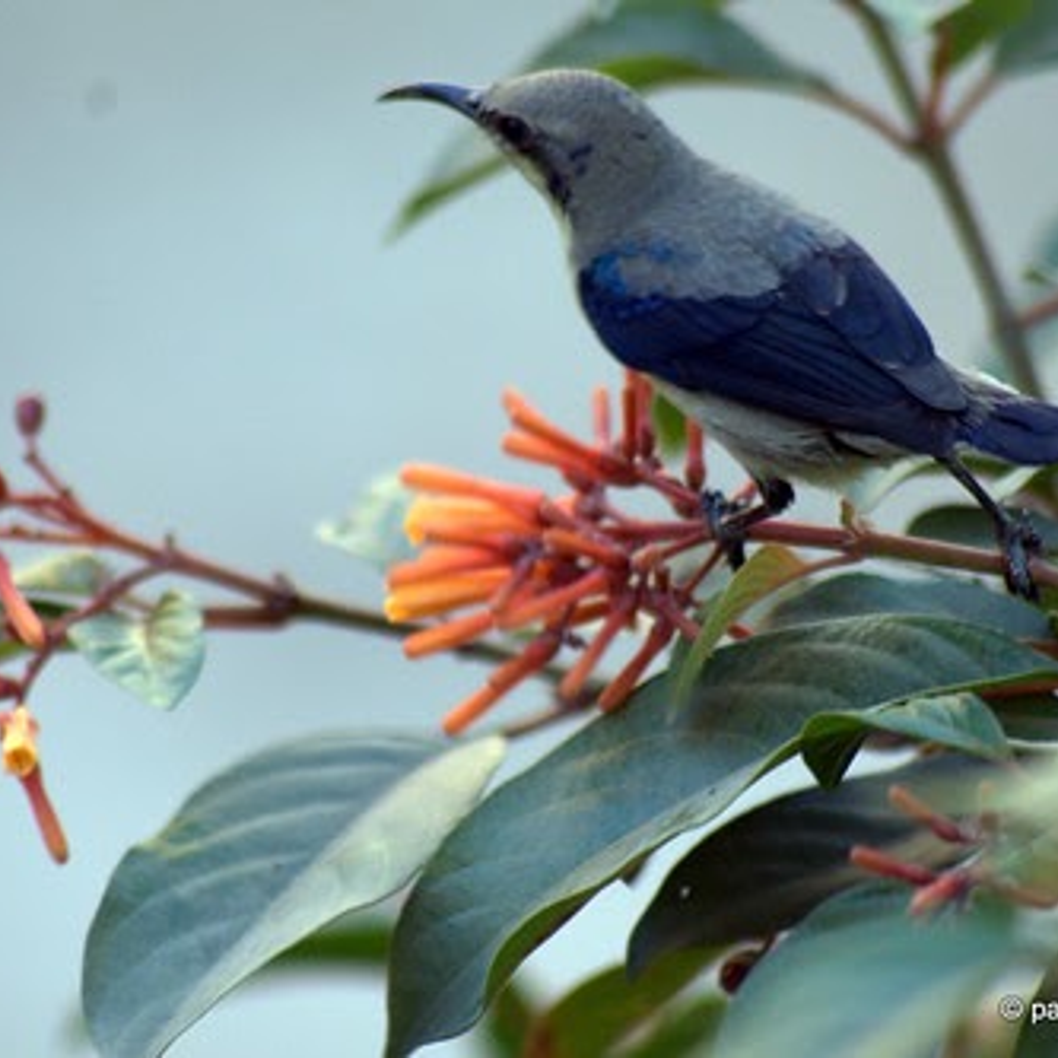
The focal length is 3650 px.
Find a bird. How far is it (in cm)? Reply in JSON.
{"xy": [751, 306], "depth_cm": 46.5}
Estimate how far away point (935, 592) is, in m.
0.441
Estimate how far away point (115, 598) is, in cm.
45.1
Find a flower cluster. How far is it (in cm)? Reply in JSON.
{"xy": [557, 554], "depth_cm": 42.7}
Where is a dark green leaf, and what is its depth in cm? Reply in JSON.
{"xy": [649, 795], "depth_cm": 40.8}
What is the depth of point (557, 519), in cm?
42.5
